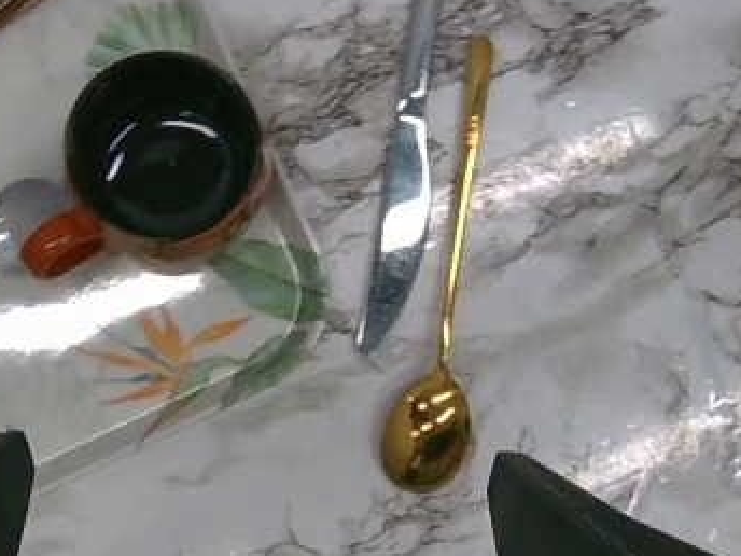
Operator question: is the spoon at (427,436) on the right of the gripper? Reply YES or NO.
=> YES
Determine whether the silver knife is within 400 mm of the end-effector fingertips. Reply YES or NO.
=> YES
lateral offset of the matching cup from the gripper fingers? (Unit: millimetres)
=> left by 44 mm
